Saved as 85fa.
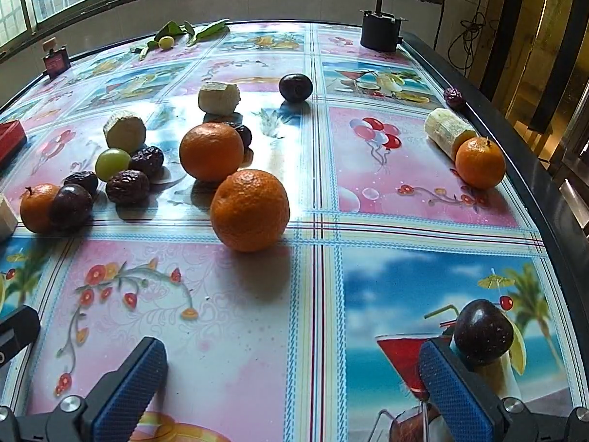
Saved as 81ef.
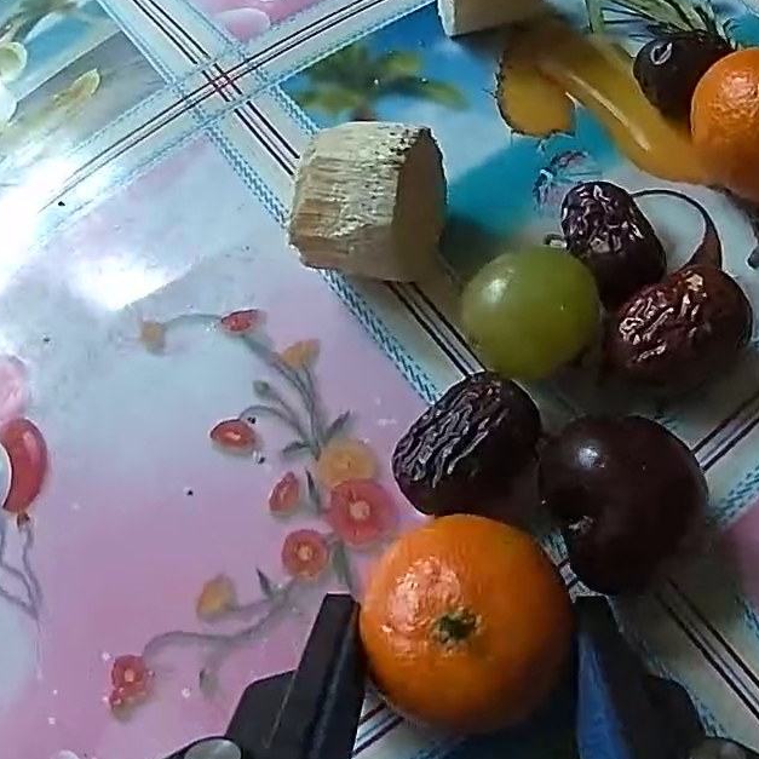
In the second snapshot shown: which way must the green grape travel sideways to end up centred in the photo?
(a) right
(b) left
b
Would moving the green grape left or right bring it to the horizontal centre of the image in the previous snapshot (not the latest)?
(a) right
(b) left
a
